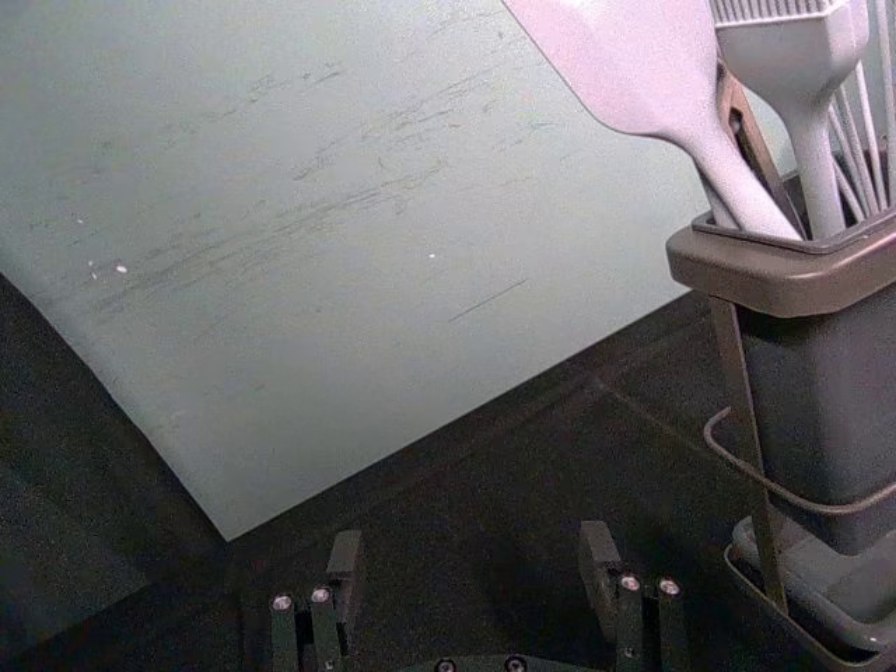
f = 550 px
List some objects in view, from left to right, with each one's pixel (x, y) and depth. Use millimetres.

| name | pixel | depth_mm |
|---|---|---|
| pink spatula | [641, 67] | 144 |
| gray utensil holder | [816, 321] | 152 |

